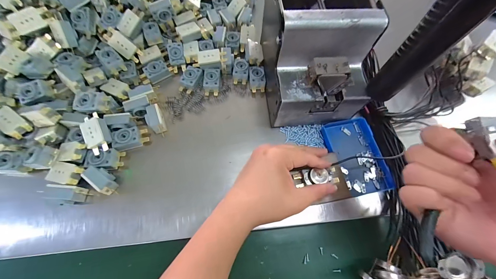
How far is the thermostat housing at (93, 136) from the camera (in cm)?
29.7
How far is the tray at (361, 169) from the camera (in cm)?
32.2
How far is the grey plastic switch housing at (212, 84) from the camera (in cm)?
36.2
